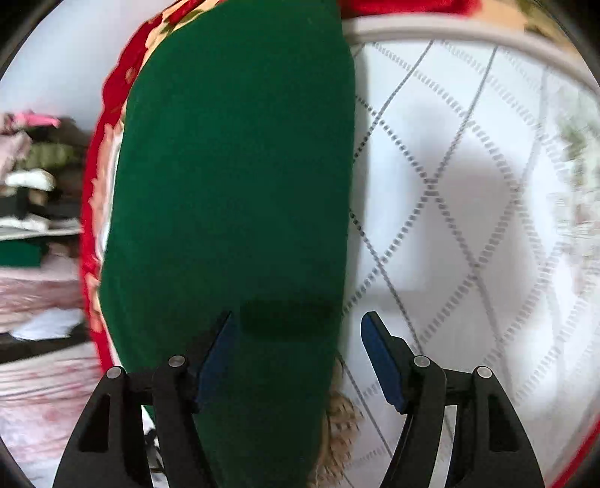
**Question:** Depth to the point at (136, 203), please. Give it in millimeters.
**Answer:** Depth: 136 mm.

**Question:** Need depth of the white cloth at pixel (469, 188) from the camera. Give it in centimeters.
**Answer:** Looks like 9.9 cm.

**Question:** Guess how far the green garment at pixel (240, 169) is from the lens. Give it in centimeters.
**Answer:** 13.4 cm.

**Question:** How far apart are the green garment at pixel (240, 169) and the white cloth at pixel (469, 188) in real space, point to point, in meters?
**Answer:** Roughly 0.136 m.

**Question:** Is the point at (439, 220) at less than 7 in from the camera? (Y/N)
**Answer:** Y.

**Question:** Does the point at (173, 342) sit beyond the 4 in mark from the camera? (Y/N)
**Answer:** Y.

